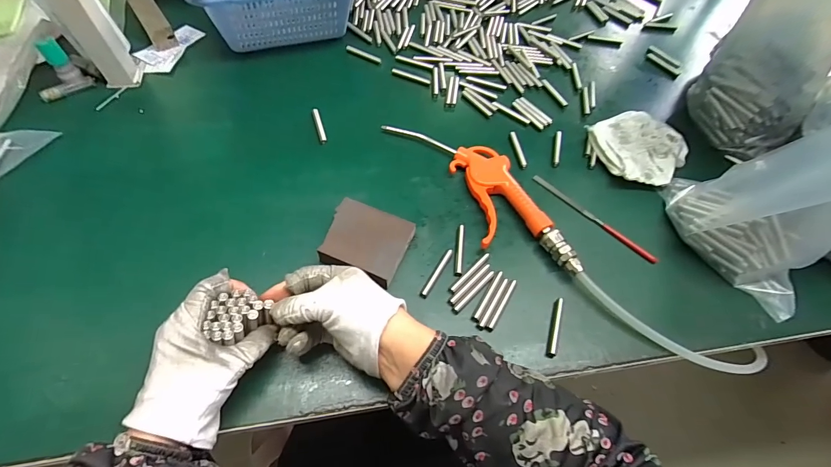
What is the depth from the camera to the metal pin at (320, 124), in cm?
48.2
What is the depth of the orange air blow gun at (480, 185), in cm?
43.4
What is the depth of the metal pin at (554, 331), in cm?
36.2
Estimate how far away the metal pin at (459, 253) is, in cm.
39.6
